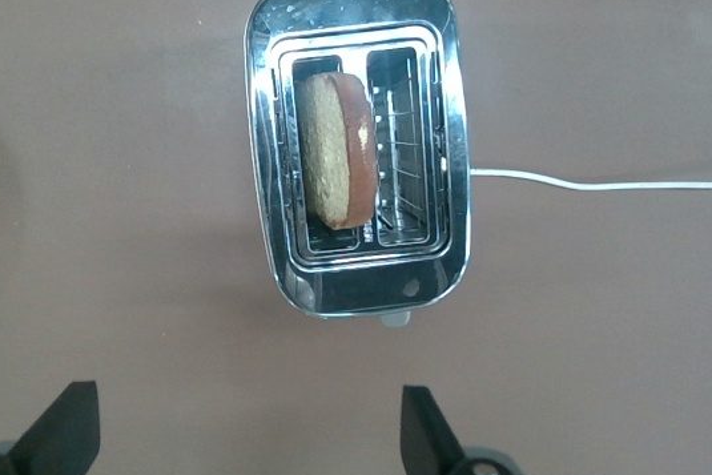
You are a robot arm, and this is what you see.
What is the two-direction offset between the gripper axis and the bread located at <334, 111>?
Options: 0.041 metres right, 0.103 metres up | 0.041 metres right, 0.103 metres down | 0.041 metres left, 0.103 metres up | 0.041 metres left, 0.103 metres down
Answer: 0.041 metres right, 0.103 metres up
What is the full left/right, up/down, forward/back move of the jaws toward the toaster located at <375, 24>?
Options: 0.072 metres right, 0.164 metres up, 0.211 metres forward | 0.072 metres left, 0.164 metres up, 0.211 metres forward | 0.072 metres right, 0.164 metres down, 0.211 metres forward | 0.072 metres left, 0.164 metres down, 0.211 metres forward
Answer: 0.072 metres right, 0.164 metres up, 0.211 metres forward
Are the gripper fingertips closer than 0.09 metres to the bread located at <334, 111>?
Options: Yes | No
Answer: No
